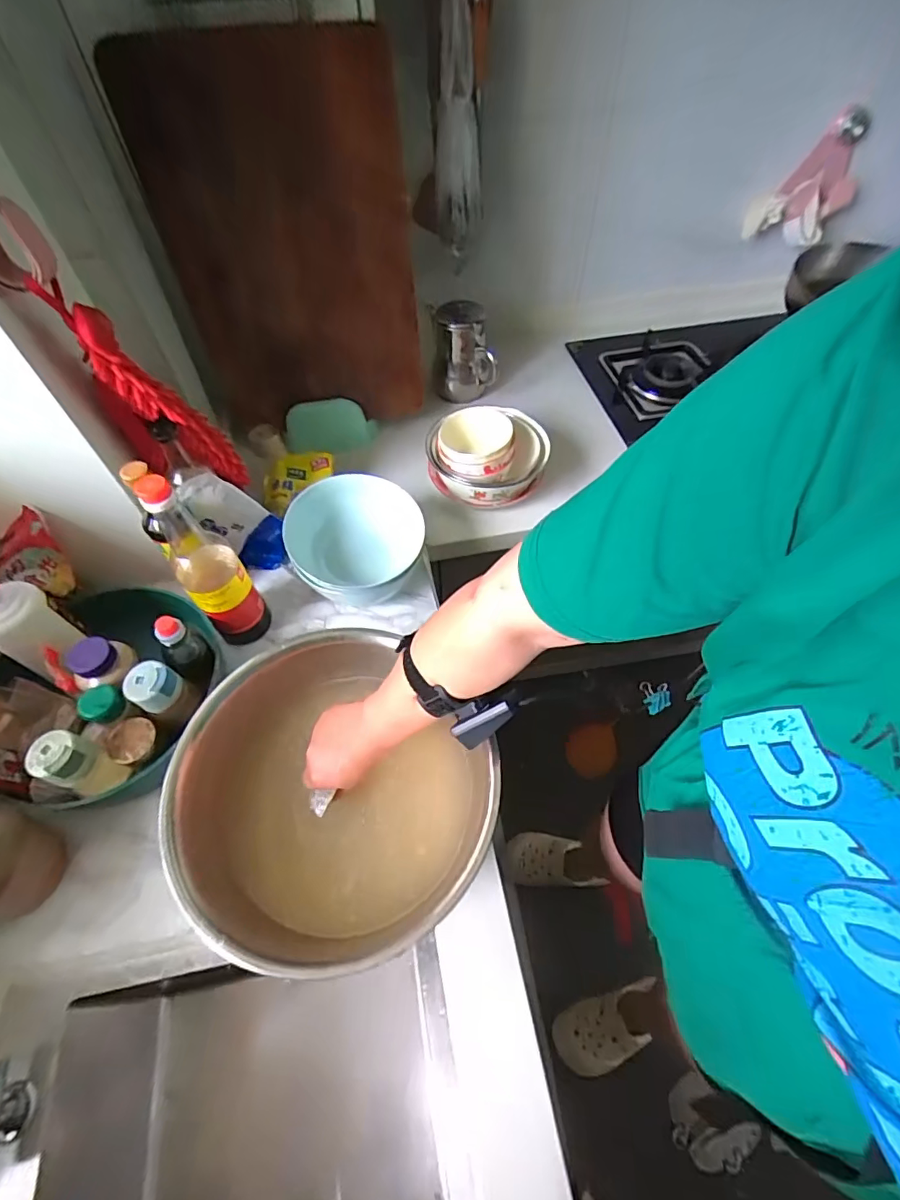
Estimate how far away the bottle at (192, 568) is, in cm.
63.0
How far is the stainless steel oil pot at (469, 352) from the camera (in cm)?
99.9
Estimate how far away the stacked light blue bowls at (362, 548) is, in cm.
74.7
